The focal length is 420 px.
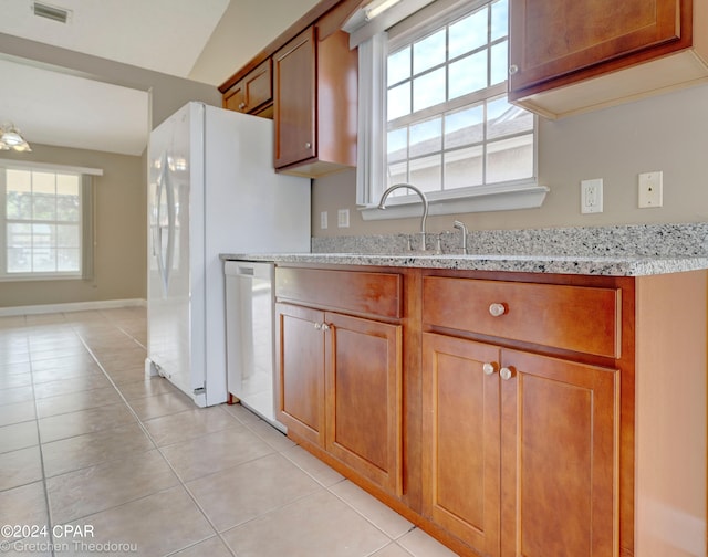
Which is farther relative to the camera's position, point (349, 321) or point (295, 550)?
point (349, 321)

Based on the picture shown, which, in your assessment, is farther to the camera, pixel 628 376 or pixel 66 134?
pixel 66 134

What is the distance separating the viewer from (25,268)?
6.41 m

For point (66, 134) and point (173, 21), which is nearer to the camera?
point (173, 21)

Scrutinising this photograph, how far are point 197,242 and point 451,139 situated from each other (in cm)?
151

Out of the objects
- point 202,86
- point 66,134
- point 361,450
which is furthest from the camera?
point 66,134

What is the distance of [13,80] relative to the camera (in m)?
4.53

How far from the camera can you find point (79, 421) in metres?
2.26

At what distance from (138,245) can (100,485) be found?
6514mm

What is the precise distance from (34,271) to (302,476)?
6.78 meters

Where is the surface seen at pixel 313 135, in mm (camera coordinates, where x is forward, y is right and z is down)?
(2326, -224, -794)

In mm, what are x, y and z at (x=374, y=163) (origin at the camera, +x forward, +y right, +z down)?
(2387, 116, -657)

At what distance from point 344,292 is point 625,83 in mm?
1097

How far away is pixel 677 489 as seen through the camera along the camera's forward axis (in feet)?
3.34

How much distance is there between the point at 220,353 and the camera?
2.51m

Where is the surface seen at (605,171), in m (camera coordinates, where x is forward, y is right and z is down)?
(1.44, 0.87, -0.37)

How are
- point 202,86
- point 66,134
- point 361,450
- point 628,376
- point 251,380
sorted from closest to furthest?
1. point 628,376
2. point 361,450
3. point 251,380
4. point 202,86
5. point 66,134

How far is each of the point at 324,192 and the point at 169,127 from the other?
1047 millimetres

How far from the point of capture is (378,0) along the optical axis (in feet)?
6.19

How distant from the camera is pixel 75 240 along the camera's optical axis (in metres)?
6.86

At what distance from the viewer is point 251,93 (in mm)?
2947

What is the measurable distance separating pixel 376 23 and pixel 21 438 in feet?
9.07

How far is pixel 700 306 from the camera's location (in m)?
1.10
